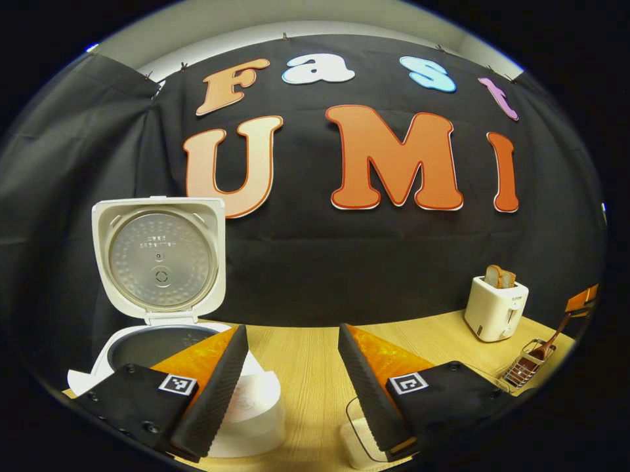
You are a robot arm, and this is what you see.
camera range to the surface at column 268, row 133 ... 49.3 cm.
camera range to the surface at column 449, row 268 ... 50.0 cm.
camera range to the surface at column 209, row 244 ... 33.3 cm.
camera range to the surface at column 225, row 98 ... 52.3 cm.
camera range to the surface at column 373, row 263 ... 52.5 cm.
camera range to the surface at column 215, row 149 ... 52.4 cm.
